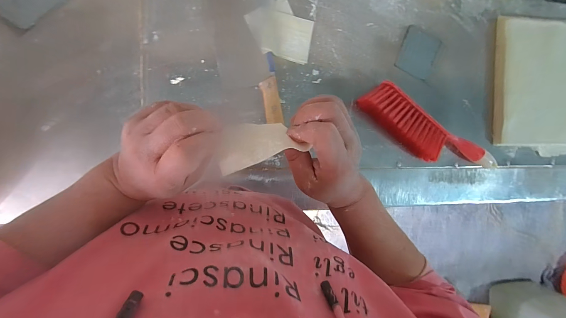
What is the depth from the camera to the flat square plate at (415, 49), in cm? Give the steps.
Opposite edges: (425, 32), (410, 75)
True span across the view ≈ 9.1 cm
Apparent span = √((425 - 410)² + (75 - 32)²) = 46 px
Focal length ≈ 260 px
Depth = focal length × true span / apparent span = 260 × 9.1 / 46 = 51.4 cm
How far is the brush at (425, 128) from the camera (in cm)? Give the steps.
Opposite edges: (379, 83), (495, 167)
True span across the view ≈ 28.1 cm
Apparent span = √((495 - 379)² + (167 - 83)²) = 143 px
Depth = focal length × true span / apparent span = 260 × 28.1 / 143 = 51.1 cm
